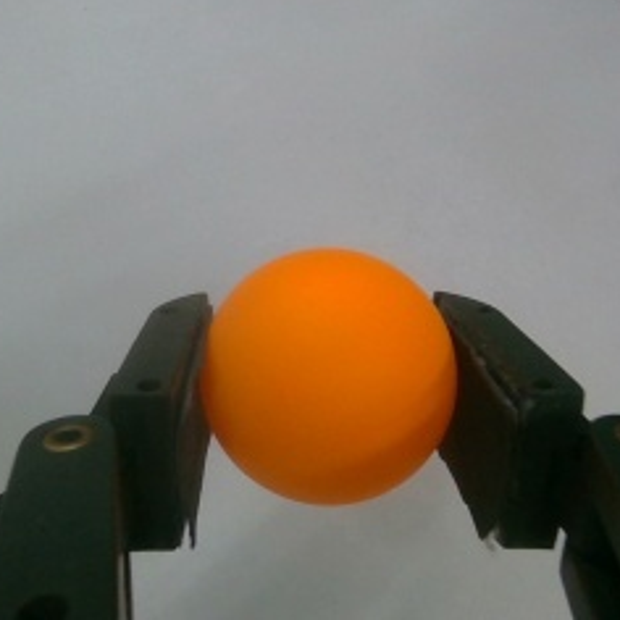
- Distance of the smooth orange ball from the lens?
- 2.7in
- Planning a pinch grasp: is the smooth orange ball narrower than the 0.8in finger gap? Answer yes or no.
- No
